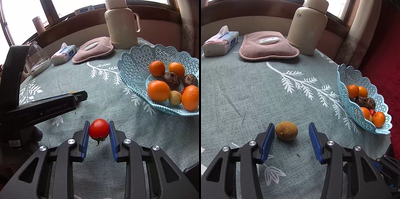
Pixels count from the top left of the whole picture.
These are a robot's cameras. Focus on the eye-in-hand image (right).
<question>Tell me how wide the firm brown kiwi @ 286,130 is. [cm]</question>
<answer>2.8 cm</answer>
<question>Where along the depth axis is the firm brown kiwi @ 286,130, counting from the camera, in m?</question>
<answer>0.108 m</answer>
